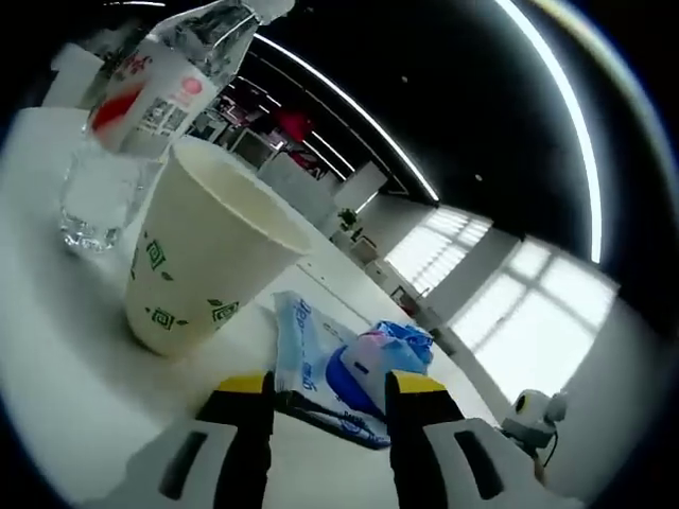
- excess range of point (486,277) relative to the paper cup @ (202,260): 253.7 cm
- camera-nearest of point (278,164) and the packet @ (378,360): The packet @ (378,360)
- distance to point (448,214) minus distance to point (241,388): 395.6 cm
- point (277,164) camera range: 108.2 cm
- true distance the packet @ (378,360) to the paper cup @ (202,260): 16.3 cm
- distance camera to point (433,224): 418.5 cm
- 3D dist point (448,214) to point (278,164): 394.7 cm
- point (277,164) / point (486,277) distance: 290.7 cm
